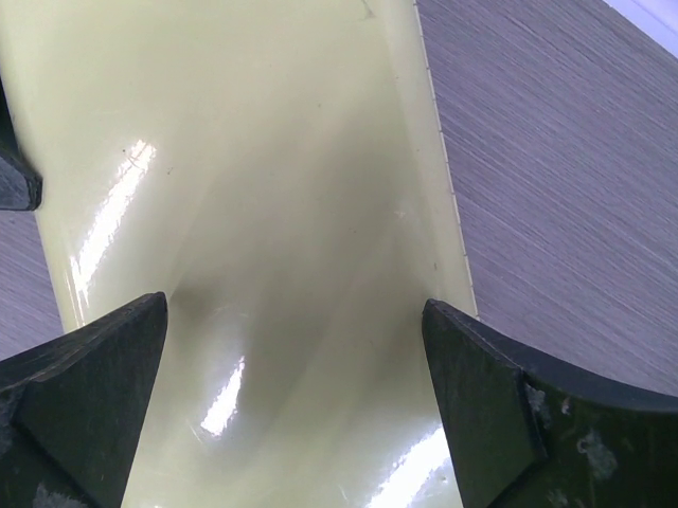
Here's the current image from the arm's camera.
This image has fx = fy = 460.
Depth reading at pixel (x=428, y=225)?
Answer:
17.7 cm from the camera.
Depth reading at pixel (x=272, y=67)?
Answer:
Roughly 16.6 cm from the viewpoint.
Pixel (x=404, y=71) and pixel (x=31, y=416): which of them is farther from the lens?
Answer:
The more distant is pixel (x=404, y=71).
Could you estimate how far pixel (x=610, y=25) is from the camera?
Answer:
Approximately 39.5 cm.
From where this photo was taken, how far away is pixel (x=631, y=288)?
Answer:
Around 40.5 cm.
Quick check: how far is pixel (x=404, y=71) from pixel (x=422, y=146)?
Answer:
2.9 cm
